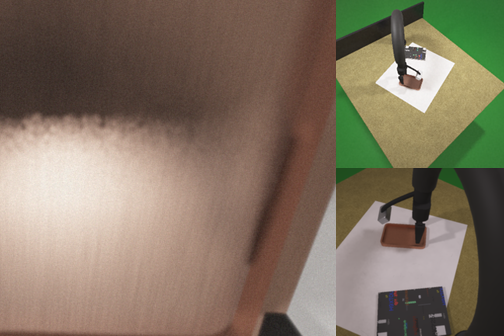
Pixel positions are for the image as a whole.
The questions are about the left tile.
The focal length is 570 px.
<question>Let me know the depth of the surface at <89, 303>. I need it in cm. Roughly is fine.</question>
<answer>Around 15 centimetres</answer>
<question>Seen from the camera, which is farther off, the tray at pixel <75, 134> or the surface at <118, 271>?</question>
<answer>The surface at <118, 271></answer>
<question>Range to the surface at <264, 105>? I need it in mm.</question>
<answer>Around 128 millimetres</answer>
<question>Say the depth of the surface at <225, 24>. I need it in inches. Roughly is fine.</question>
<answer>Around 5 inches</answer>
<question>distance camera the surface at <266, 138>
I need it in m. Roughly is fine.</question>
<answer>Around 0.13 metres</answer>
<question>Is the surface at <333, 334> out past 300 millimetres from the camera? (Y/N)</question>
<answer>N</answer>
